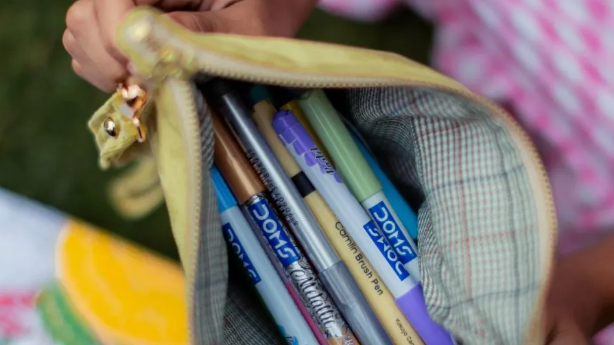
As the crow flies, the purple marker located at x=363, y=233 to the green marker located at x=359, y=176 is 2.5 cm.
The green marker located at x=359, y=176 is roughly 1.3 cm across.
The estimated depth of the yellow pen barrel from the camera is 42.9 cm.
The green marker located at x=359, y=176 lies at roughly 43.3 cm from the camera.
